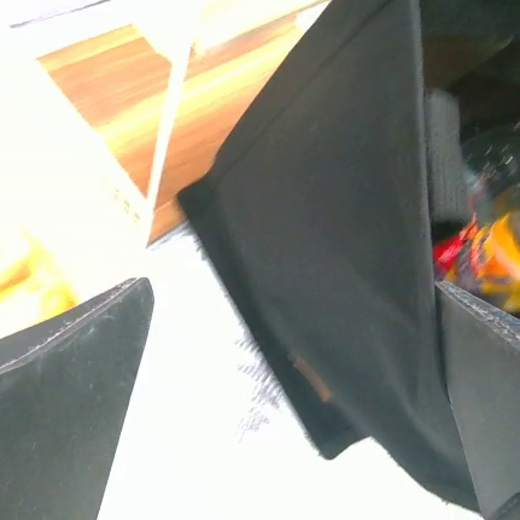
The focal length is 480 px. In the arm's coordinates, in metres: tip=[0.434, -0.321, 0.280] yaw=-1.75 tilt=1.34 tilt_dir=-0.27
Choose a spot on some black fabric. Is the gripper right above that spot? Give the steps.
Black fabric: at (331, 127)
Where the gripper would land: (172, 389)
Error right in the picture: about 0.028 m
Error up in the picture: about 0.090 m
Picture right, in the arm's axes = (cos(yaw), sin(yaw)) = (cos(-1.75), sin(-1.75)) = (-0.178, -0.984)
Picture up, in the arm's axes = (-sin(yaw), cos(yaw)) = (0.984, -0.178)
Move = error right * picture right + error up * picture up = 0.028 * (-0.178, -0.984) + 0.090 * (0.984, -0.178) = (0.084, -0.044) m
Target = tip + move = (0.434, -0.321) + (0.084, -0.044) = (0.518, -0.365) m
Length of the move = sqrt(0.084^2 + (-0.044)^2) = 0.095 m
Lined up (within 0.02 m)? 0.095 >= 0.02, so no
